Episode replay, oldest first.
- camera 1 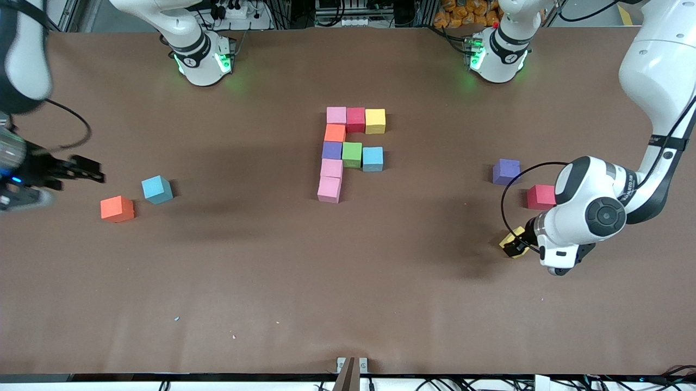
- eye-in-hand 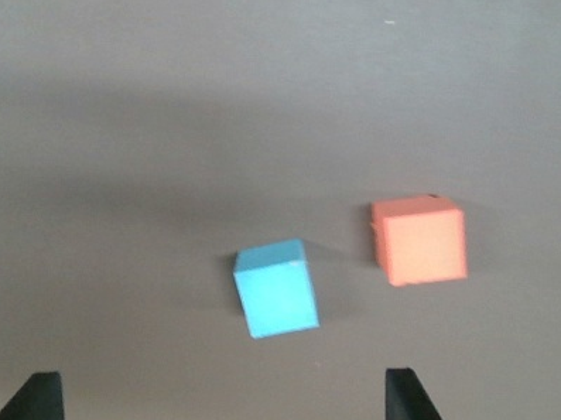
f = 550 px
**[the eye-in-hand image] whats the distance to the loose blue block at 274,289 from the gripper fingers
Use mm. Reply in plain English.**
roughly 300 mm

